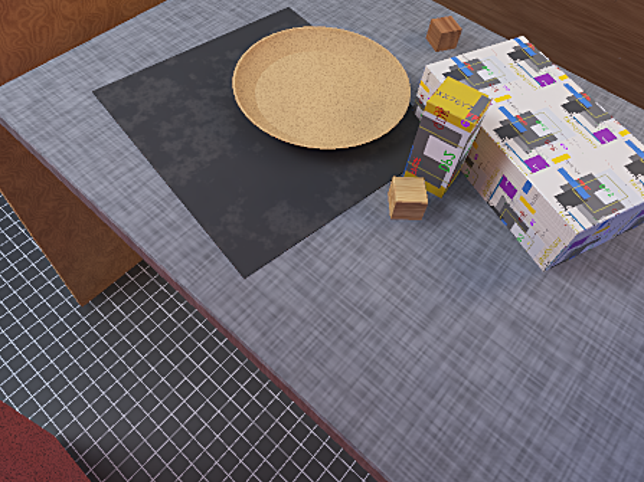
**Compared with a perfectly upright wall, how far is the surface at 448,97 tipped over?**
90°.

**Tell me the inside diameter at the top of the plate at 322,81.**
20 cm.

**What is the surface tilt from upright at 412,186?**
90°.

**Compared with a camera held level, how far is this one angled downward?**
59°.

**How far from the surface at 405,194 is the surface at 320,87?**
19 cm.

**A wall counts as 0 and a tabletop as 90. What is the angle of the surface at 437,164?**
0°.

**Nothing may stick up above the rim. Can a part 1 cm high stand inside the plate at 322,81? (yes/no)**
Yes.

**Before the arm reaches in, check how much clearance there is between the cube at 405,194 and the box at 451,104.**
1 cm.

